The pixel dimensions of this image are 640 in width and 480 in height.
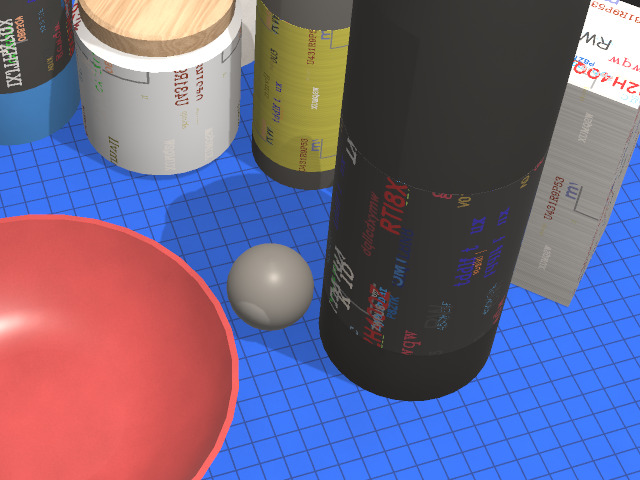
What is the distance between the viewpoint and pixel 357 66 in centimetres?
53.0

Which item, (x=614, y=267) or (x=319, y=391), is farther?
(x=614, y=267)

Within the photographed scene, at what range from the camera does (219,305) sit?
643mm

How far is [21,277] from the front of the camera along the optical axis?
0.67 metres

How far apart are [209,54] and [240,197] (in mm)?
89

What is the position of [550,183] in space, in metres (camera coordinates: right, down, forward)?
(0.108, -0.027, 0.649)

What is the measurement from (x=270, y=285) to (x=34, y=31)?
7.07 inches

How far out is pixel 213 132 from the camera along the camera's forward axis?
730mm

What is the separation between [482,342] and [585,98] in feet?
0.42

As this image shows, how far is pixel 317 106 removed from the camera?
2.281ft

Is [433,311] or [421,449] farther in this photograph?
[421,449]

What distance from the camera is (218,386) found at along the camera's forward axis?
628mm

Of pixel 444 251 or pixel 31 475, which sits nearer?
pixel 444 251

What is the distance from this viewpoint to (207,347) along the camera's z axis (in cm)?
64.4

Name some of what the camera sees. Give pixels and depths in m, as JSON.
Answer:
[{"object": "ball", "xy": [270, 286], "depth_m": 0.657}]

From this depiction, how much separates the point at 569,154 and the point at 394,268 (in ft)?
0.34

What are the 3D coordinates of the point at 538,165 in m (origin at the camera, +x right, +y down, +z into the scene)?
(0.089, -0.030, 0.561)

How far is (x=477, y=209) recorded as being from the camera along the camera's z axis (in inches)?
21.88
